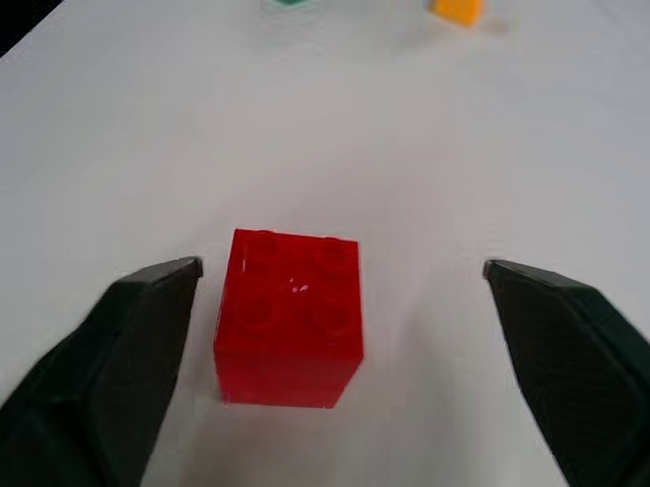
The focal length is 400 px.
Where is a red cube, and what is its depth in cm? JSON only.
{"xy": [289, 339], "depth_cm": 8.9}
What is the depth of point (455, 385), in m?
0.119
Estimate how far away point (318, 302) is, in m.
0.095
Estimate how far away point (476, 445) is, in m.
0.108
